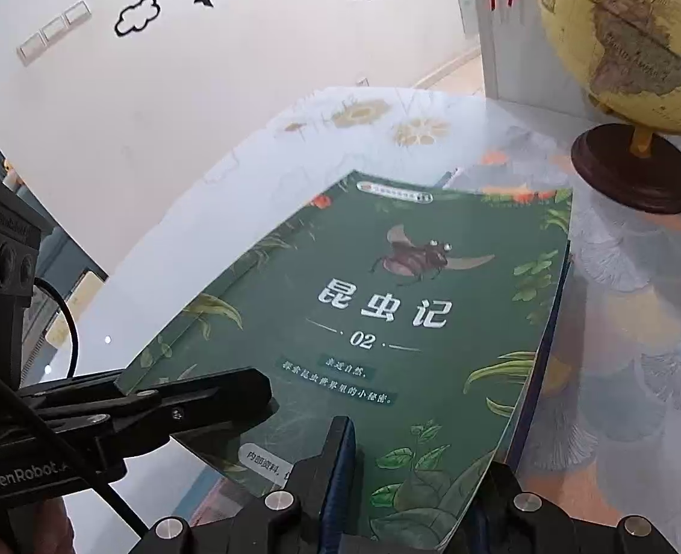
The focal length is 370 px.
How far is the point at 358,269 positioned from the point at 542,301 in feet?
0.304

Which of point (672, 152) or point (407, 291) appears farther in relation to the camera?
point (672, 152)

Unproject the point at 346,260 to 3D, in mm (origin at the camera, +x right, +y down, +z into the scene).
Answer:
(3, -9, 199)

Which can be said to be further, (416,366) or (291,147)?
(291,147)

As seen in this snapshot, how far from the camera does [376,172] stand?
1.215 feet

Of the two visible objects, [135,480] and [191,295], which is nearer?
[135,480]

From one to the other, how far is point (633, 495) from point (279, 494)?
17.8 cm

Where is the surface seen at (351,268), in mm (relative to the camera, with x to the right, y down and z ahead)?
(6, -4, 193)

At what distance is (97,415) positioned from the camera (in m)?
0.088

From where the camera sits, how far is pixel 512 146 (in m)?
0.339

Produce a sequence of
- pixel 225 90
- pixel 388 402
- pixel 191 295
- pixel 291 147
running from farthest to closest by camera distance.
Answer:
1. pixel 225 90
2. pixel 291 147
3. pixel 191 295
4. pixel 388 402

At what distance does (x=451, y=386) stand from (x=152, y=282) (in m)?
0.369

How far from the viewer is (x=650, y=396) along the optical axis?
0.481 feet

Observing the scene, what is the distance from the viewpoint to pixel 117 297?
15.84 inches

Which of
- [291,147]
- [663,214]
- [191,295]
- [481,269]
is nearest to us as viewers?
[481,269]

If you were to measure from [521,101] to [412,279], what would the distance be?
37.1cm

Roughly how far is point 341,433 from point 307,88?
170.9cm

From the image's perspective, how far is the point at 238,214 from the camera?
0.406 metres

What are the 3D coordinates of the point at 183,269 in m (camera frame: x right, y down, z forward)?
(-0.170, -0.013, 0.378)

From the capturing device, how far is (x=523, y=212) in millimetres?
188

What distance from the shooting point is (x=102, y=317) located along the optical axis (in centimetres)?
39.1

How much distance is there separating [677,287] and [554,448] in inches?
6.09

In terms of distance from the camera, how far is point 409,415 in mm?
121
